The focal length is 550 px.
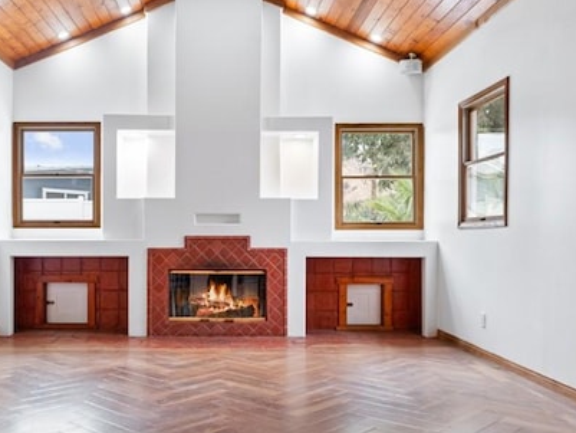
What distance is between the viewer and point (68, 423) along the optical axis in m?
2.74

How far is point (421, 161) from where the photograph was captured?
249 inches

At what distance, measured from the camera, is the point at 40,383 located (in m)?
3.50

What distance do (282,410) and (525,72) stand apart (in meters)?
2.97

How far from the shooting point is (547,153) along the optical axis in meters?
3.92

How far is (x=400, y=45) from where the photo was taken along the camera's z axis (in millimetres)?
6145

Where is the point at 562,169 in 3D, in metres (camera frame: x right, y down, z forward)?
(1.73, -0.30, 3.76)

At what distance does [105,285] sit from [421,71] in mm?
4175

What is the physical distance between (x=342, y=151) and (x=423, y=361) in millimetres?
2629

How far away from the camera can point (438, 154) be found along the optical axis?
5.88 meters

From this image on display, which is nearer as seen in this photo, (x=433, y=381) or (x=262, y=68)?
(x=433, y=381)

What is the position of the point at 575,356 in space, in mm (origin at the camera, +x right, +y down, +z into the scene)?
(1740, 857, 3582)

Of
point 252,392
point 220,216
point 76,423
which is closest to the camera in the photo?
point 76,423

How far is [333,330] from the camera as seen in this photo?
6093 millimetres

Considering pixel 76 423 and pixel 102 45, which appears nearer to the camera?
pixel 76 423

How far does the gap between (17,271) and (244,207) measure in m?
2.57

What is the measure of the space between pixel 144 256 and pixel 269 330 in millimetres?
1487

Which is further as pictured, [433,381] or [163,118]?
[163,118]

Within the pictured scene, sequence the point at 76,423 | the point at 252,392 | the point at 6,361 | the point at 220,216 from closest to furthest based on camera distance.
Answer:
1. the point at 76,423
2. the point at 252,392
3. the point at 6,361
4. the point at 220,216

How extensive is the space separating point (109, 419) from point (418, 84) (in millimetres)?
4947

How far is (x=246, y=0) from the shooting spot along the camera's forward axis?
582cm

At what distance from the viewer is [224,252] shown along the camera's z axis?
221 inches

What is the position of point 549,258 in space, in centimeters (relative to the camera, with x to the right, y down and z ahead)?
(171, 28, 388)
